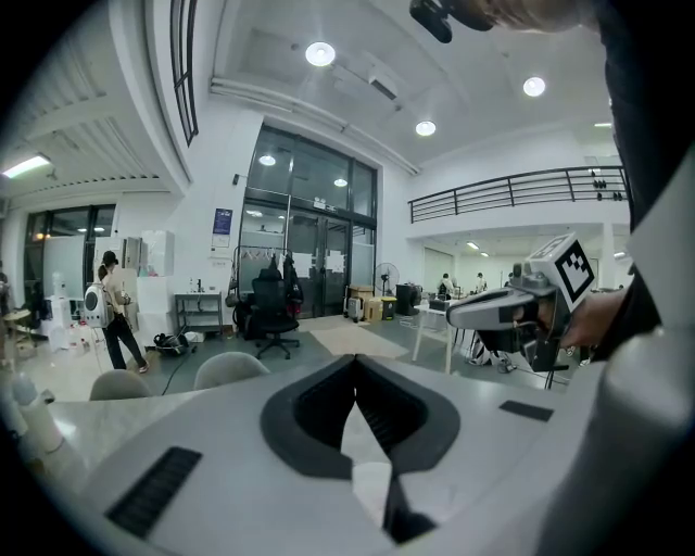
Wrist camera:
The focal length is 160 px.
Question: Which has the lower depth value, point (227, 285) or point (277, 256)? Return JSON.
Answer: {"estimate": "point (227, 285)"}

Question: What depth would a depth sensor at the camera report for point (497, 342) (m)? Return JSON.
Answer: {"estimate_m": 0.17}

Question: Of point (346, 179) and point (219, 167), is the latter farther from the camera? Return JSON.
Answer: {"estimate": false}

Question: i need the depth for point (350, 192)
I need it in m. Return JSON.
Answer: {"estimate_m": 4.27}

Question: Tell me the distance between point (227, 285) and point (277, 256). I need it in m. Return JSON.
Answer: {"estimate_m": 1.05}

